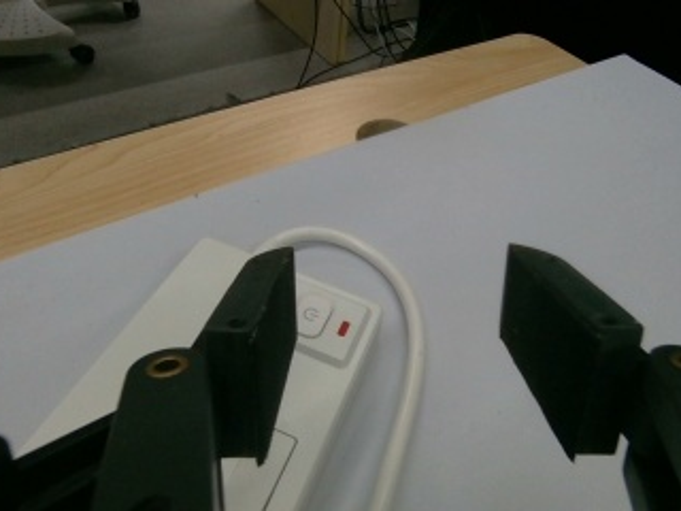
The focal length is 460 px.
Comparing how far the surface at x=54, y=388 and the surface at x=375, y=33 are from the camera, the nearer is the surface at x=54, y=388.
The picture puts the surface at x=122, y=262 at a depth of 22.0cm.
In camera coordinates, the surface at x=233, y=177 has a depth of 29.5cm.
